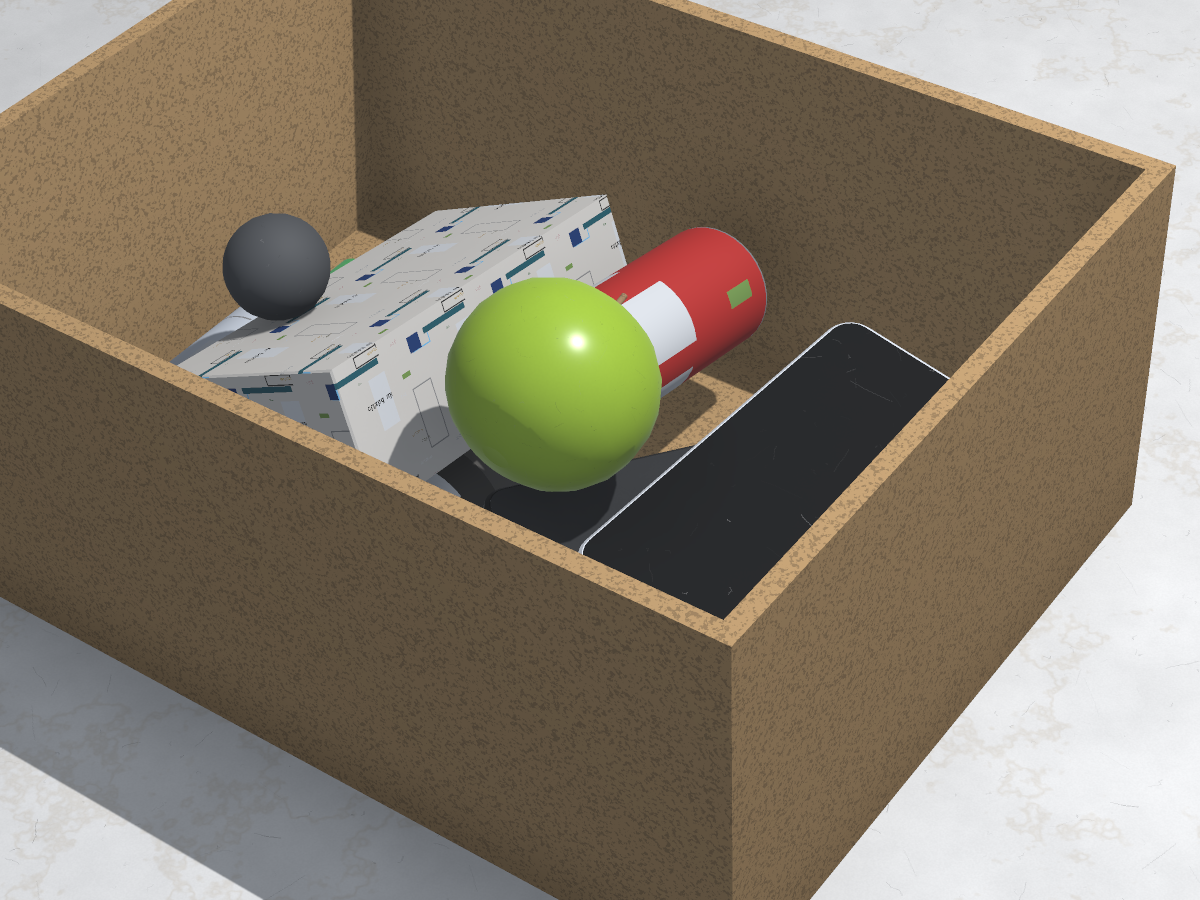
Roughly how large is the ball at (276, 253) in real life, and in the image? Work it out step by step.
Real size ≈ 4.2 cm
Opposite edges: (276, 213), (276, 319)
Size in the image = 319 − 213 = 106 px
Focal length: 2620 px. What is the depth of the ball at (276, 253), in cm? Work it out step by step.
Distance = focal length × real size ÷ size in the image = 2620 × 4.2 ÷ 106 = 103.8 cm
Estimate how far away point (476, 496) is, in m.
1.038
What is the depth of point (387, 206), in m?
1.253
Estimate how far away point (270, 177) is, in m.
1.173
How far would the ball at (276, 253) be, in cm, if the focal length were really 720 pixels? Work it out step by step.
Distance = focal length × real size ÷ size in the image = 720 × 4.2 ÷ 106 = 28.5 cm
